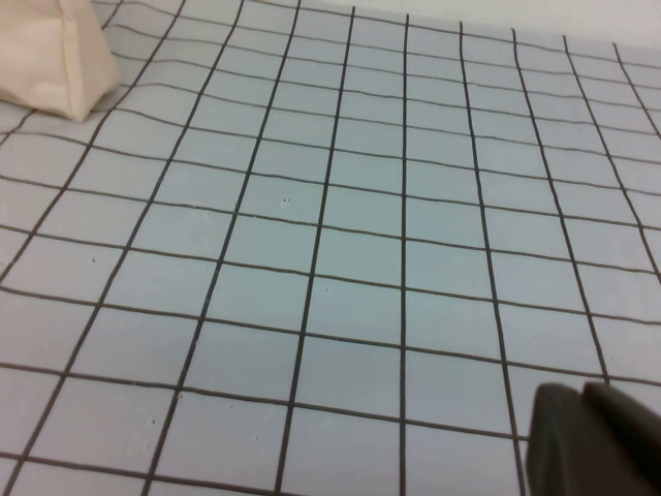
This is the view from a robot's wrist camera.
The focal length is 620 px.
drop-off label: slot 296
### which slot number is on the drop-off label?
slot 296

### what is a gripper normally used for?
it's used for grabbing and holding things.

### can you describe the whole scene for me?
a pale white surface with a grid of dark lines fills most of the view. there's a cream-coloured object partly cut off at the top left, and a dark, blurry gripper part pokes in at the bottom right. most of the surface is empty.

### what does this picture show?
it shows a mostly empty pale surface marked with a dark grid, with a beige item at the upper left edge and part of a dark gripper in the lower right corner.

### How far is the surface at 296,157 from me, looking through this camera? I need it in inches.
About 18.4 inches.

### between the point at 52,57 and the surface at 32,444 which is further from camera
The point at 52,57.

### How far does the surface at 278,218 lie from the point of view of this shot? I need it in inches.
About 16.4 inches.

